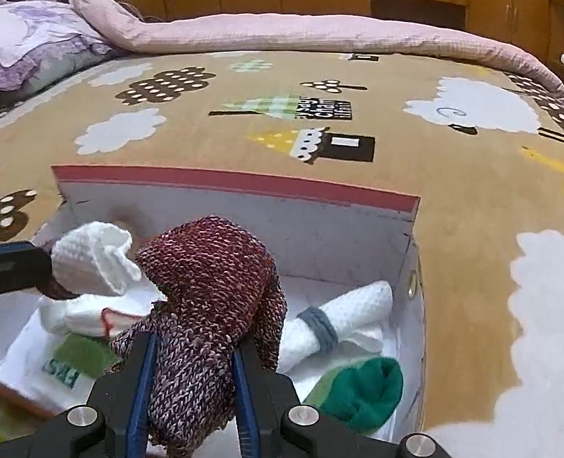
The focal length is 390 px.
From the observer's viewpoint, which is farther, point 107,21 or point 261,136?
point 107,21

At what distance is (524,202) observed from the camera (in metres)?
0.39

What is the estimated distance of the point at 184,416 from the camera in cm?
9.1

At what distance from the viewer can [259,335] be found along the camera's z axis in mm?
118

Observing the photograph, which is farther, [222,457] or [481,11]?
[481,11]

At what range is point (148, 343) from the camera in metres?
0.10

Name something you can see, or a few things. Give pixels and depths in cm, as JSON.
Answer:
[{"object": "maroon knitted sock", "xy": [208, 299], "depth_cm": 11.1}]

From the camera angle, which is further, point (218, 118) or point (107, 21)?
point (107, 21)

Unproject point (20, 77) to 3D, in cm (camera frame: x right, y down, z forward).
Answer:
(-68.3, -43.1, 81.7)

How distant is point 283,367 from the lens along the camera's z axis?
0.720ft

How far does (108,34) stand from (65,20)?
162 millimetres

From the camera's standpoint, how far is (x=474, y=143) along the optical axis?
51.3 cm

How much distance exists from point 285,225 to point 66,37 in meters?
1.12

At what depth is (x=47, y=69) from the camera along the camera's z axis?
88.9cm

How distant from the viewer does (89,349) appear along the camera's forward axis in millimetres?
200

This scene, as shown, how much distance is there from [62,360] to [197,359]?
0.15 m

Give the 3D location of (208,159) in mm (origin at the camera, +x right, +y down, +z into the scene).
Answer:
(-93, -90, 489)

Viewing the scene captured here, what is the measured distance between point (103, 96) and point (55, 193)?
17.80 inches
